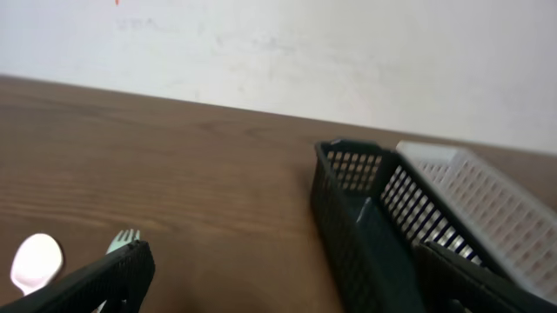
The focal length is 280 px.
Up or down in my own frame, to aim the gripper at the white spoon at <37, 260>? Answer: Move down.
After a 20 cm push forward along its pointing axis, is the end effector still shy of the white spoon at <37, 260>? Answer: No
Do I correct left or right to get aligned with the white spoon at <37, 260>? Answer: For the white spoon at <37, 260>, it's left.
